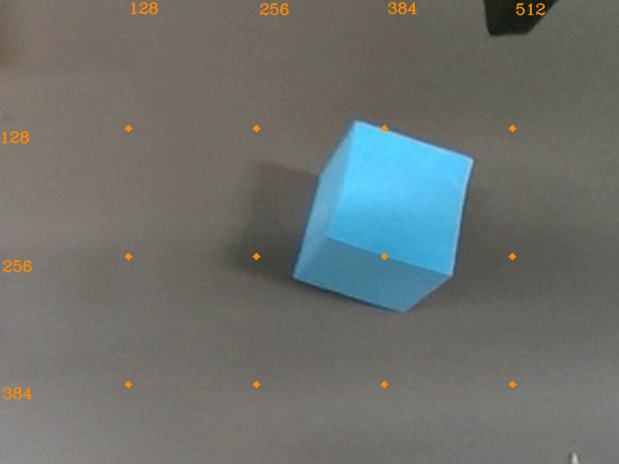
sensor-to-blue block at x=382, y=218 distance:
387 millimetres
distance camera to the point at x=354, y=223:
383 millimetres
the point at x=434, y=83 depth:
499 millimetres
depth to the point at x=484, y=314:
452 millimetres
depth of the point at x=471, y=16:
522 millimetres
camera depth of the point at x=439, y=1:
521 millimetres
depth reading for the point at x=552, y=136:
505 millimetres
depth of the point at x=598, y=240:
487 millimetres
